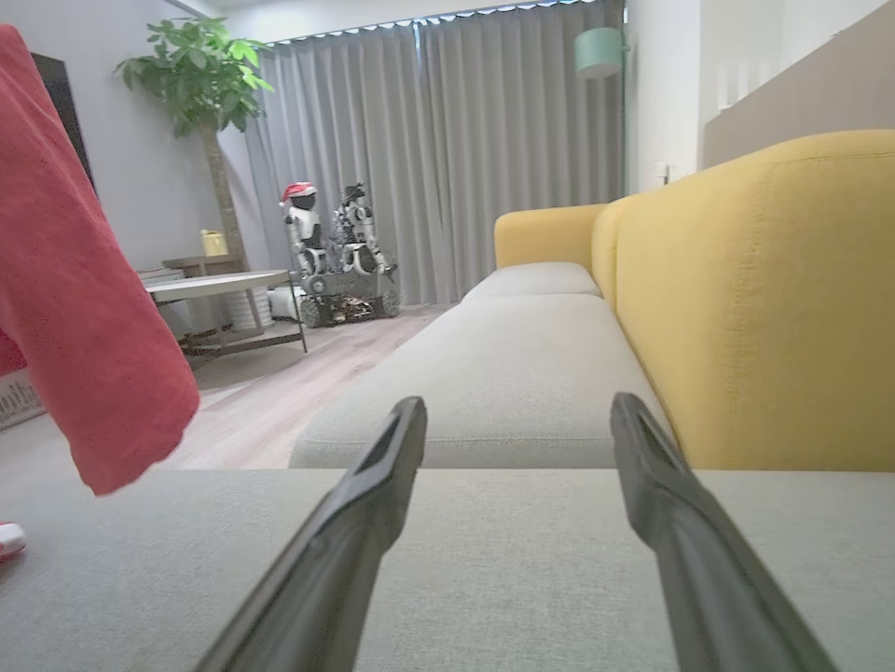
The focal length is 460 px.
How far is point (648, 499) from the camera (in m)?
0.082
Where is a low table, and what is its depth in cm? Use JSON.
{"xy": [213, 282], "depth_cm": 194.7}
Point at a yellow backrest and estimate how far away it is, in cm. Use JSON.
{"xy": [809, 299], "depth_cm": 46.1}
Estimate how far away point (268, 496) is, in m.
0.435
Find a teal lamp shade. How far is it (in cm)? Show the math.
Position in the image: (599, 52)
Edges: (574, 53), (624, 53)
Span in the image = 624 - 574 = 50 px
Actual span ≈ 29.8 cm
Distance = focal length × actual span / span in the image = 460 × 29.8 / 50 = 274.2 cm
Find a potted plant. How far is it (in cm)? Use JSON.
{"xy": [194, 74], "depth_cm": 265.7}
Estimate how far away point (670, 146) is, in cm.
200.2
